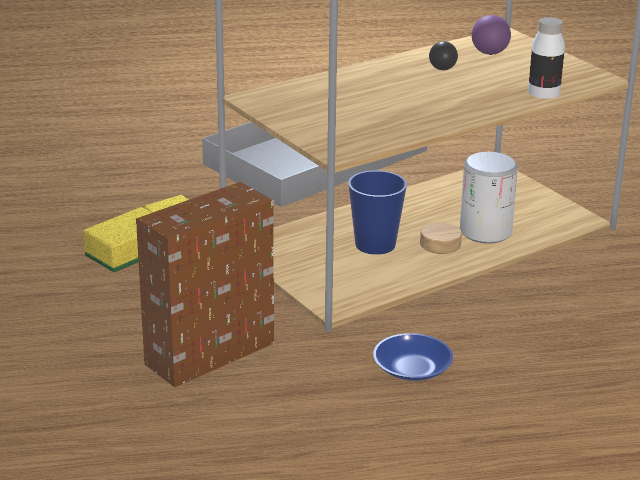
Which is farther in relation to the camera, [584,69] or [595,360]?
[584,69]

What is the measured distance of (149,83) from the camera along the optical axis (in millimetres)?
2465

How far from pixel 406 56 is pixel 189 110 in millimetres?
519

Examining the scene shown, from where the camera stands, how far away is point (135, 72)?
8.233 ft

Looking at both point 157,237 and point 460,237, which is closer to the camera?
point 157,237

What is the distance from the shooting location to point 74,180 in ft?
6.98

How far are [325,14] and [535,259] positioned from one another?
102.3 centimetres

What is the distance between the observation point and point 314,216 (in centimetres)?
201.7

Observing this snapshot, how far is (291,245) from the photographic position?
1.94 metres

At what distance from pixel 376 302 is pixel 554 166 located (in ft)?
1.70

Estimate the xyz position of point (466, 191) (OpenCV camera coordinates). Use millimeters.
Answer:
(202, -67, 1932)

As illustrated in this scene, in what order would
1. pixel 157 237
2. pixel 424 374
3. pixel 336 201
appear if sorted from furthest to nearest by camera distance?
pixel 336 201 → pixel 424 374 → pixel 157 237

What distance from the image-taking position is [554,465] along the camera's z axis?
1529 millimetres

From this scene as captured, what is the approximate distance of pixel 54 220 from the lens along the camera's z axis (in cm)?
201.3

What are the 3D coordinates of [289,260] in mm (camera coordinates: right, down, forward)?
(-41, 28, 1904)

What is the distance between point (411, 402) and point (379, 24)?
1269mm

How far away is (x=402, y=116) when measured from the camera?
1792 millimetres
